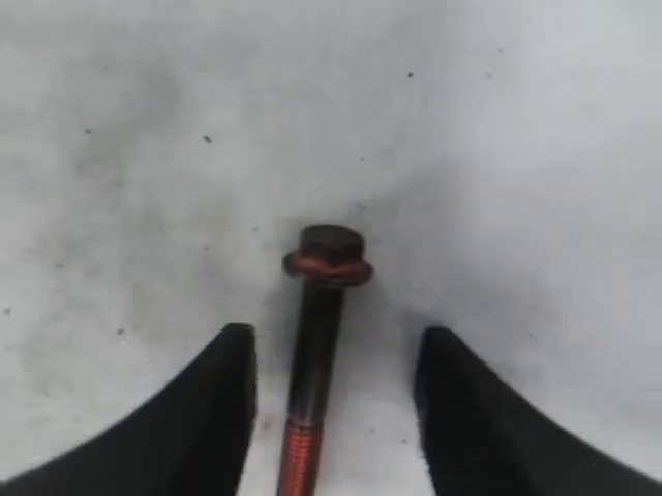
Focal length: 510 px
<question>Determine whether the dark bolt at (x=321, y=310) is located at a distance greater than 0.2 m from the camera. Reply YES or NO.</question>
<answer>NO</answer>
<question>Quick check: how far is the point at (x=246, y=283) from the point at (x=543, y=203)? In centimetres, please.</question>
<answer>7.4 cm</answer>
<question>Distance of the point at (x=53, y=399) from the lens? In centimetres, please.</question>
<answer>14.1 cm</answer>
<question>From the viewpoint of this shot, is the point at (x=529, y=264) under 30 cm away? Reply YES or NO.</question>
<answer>YES</answer>
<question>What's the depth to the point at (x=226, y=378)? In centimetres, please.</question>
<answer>10.7 cm</answer>
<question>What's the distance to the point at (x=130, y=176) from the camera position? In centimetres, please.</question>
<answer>12.8 cm</answer>
